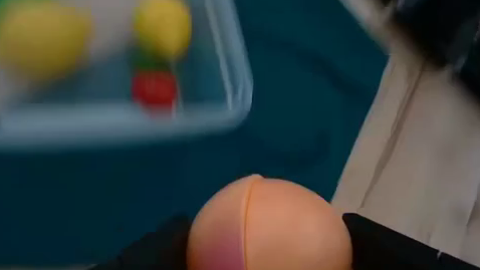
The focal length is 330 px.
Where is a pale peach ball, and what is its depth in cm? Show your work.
Pixel: (272, 261)
Endpoints: (187, 263), (351, 263)
Size in the image = 351 - 187 = 164 px
True size ≈ 4.7 cm
Distance from the camera = focal length * true size / size in the image = 330 * 4.7 / 164 = 9.5 cm
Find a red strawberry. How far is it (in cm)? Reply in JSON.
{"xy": [154, 88], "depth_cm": 22.6}
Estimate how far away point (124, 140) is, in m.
0.232
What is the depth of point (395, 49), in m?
0.399
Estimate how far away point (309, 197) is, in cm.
10.1
